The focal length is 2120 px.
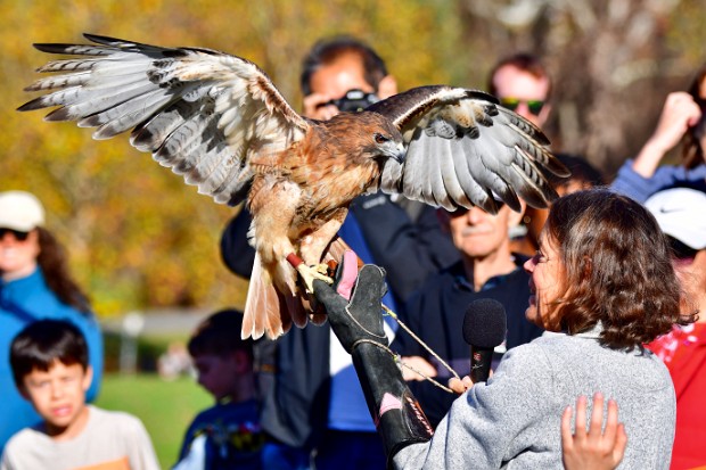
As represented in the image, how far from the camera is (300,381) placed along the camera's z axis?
9.98m

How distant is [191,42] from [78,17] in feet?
9.39

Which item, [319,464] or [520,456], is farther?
[319,464]

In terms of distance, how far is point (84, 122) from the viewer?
354 inches

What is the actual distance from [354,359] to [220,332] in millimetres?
5708

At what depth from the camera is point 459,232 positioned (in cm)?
952

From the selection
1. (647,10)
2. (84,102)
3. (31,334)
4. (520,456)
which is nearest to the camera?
(520,456)

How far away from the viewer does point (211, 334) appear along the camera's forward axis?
11789mm

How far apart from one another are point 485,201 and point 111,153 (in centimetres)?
3386

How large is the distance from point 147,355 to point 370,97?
38.7m

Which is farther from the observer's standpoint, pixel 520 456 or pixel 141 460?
pixel 141 460

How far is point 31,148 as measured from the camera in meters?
43.3

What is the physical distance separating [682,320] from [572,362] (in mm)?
703

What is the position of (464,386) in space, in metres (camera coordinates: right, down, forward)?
(0.33, 0.45, 6.25)

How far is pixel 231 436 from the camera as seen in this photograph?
1077 centimetres

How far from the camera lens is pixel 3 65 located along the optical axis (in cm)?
4366

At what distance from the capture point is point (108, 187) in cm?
4584

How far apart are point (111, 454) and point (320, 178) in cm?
186

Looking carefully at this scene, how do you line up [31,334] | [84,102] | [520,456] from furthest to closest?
[31,334] → [84,102] → [520,456]

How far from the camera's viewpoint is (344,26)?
151 feet

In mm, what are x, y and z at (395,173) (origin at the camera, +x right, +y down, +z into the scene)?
(215, -309, 10633)

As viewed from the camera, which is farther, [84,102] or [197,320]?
[197,320]

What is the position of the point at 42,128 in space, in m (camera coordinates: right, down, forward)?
(-6.14, -2.12, 41.91)
